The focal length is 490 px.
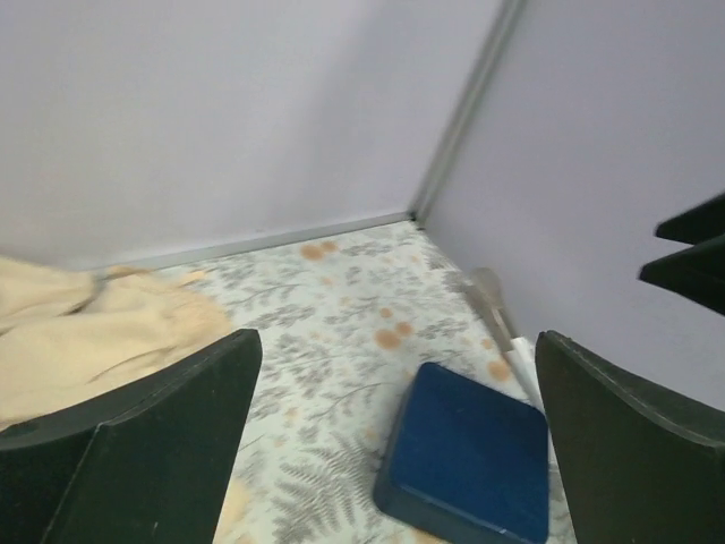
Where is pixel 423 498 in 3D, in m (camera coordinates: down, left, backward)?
(0.227, -0.061, -0.481)

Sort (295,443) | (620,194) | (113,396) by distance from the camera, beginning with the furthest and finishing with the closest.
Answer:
(620,194)
(295,443)
(113,396)

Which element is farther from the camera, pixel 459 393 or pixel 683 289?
pixel 459 393

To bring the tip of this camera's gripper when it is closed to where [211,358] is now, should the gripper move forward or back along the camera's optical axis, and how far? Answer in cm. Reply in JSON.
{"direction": "back", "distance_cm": 3.1}

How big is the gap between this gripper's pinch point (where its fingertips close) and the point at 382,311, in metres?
0.615

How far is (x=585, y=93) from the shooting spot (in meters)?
0.726

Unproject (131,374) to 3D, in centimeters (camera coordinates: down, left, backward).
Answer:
(10.7, 23.9, -52.6)

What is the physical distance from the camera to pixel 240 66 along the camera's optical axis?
594mm

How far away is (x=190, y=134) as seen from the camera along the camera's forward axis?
0.618 m

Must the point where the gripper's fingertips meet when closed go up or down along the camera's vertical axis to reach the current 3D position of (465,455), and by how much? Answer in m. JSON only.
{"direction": "down", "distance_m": 0.183}

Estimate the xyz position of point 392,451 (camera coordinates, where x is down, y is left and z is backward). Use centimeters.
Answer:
(19.0, -3.3, -51.2)

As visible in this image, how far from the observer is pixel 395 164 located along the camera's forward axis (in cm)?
89.7

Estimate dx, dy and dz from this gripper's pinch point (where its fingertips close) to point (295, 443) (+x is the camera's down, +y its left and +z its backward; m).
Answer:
(0.175, 0.087, -0.410)

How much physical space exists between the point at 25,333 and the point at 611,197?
771 millimetres

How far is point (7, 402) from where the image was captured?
44.3 centimetres

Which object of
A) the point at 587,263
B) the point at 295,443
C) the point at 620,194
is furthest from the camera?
the point at 587,263

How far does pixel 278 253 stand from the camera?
79.0cm

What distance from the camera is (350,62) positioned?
2.237 feet

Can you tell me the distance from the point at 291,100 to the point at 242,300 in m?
0.282

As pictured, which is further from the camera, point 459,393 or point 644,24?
point 644,24

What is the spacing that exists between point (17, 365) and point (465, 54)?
2.435 feet

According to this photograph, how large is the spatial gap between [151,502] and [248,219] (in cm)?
70.4

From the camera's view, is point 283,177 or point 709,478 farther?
point 283,177

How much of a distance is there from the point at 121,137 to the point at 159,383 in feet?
1.813

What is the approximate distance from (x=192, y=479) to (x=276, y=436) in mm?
476

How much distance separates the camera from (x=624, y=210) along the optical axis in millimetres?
717

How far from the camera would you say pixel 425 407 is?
563 mm
